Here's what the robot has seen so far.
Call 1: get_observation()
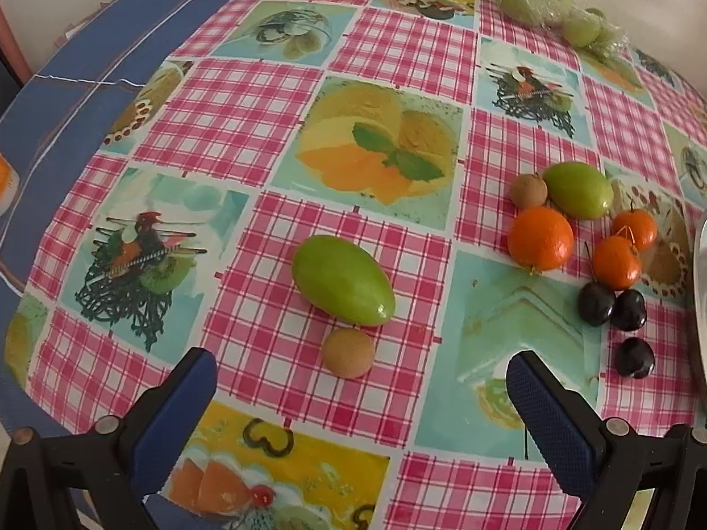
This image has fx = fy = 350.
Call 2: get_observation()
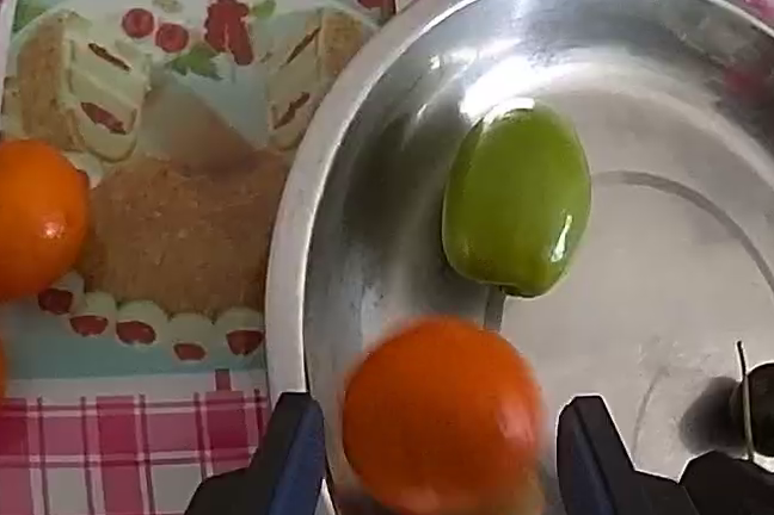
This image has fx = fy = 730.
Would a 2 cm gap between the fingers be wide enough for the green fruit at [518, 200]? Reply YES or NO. NO
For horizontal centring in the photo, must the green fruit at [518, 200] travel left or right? left
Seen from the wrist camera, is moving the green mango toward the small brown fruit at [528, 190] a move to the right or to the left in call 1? right
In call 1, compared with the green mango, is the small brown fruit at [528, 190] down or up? up
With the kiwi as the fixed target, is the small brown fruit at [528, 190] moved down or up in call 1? down
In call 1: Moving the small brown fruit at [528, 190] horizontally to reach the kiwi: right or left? left
